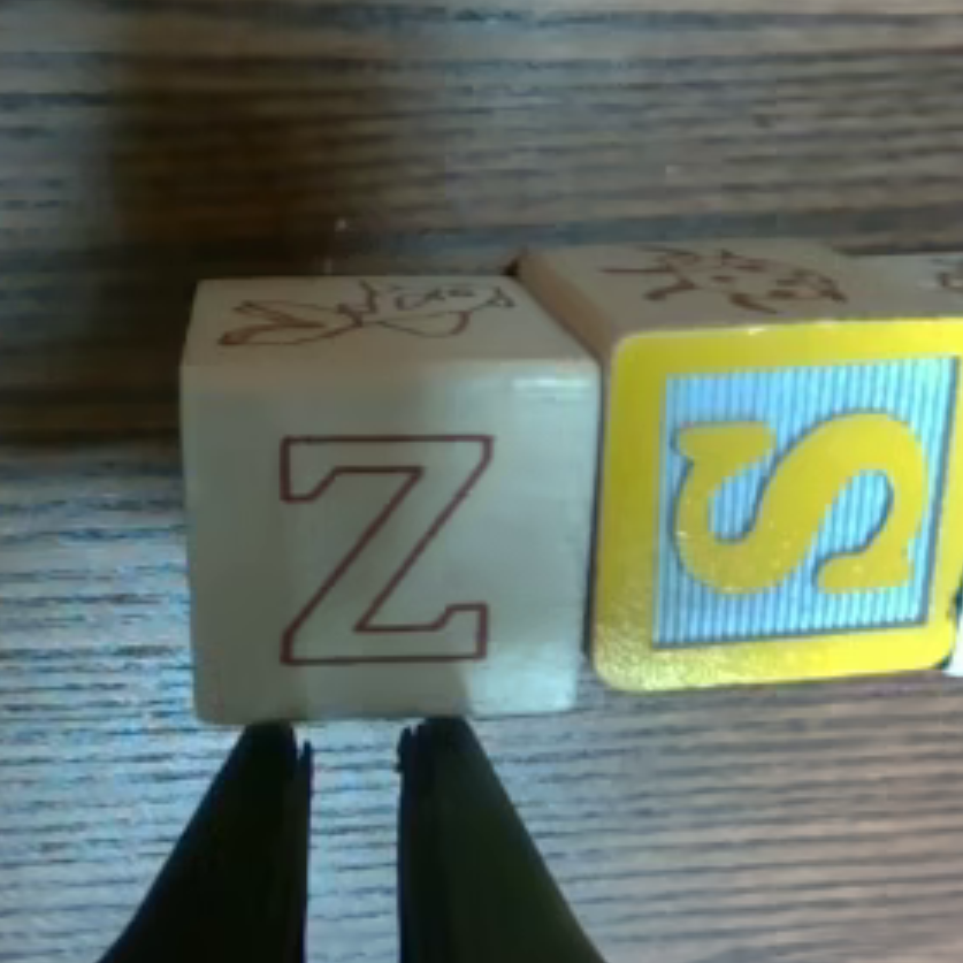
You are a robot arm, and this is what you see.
Input: If the arm carries something sideways from the pale wooden cube at 391,395 to the yellow-faced wooden cube at 799,391, which direction does it move across the picture, right or left?
[A] left [B] right
Output: [B] right
Input: Pushing it away from the image centre, which direction does the yellow-faced wooden cube at 799,391 go: right or left?
[A] left [B] right
Output: [B] right
